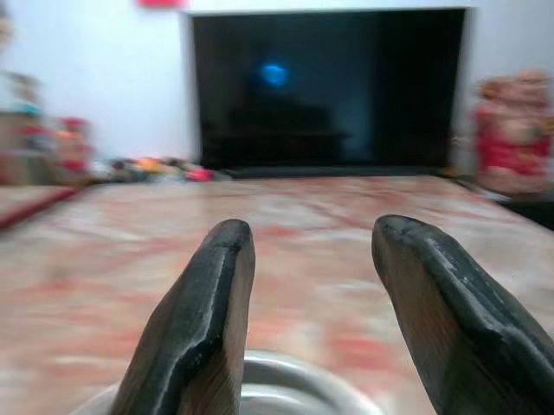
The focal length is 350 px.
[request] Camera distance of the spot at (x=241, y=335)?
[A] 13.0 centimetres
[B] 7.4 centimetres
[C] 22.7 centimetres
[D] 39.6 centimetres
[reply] B
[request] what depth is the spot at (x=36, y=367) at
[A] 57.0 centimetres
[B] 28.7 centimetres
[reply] B
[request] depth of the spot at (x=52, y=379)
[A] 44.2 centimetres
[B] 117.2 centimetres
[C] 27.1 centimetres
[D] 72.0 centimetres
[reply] C
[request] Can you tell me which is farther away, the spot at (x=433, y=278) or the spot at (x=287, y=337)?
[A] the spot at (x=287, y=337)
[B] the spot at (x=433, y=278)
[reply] A
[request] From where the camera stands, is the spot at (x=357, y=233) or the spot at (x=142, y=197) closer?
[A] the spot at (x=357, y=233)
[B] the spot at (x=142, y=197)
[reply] A
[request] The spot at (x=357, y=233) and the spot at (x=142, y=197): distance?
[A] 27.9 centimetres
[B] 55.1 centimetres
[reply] B
